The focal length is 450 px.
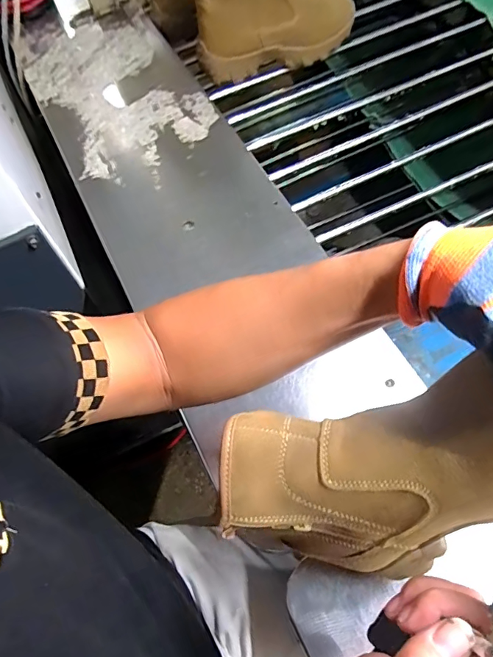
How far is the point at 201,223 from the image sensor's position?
2.045 feet

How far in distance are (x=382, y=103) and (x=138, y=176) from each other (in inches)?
15.82

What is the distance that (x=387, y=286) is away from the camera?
0.267 metres

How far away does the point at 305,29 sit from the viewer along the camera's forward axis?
0.794 meters

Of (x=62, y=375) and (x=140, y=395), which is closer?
(x=62, y=375)

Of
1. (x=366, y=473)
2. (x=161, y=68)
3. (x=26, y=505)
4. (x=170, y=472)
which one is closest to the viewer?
(x=26, y=505)

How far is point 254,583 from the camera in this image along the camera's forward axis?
427 mm

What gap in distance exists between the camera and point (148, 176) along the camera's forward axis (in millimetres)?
683

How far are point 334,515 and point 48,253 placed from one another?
1.757 ft

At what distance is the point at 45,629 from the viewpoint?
19.8 cm

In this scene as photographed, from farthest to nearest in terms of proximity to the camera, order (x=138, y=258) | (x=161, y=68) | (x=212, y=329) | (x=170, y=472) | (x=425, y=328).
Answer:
(x=170, y=472) → (x=161, y=68) → (x=138, y=258) → (x=425, y=328) → (x=212, y=329)

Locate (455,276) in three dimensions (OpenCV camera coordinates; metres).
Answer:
(0.106, -0.024, 0.228)

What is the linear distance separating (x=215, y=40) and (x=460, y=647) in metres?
0.863

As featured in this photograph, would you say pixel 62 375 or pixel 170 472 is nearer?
pixel 62 375

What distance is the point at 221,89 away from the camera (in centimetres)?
82.8

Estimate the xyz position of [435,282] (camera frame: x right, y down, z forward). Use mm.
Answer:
(101, -22, 240)

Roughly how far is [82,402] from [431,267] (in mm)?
214

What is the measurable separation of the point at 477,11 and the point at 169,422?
102.0 centimetres

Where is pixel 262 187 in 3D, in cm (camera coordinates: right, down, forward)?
(2.3, -17.8, 63.0)

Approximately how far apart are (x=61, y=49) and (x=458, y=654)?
106.3 cm

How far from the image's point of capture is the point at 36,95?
842 millimetres

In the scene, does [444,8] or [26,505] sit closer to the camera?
[26,505]

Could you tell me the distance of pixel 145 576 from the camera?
0.301m
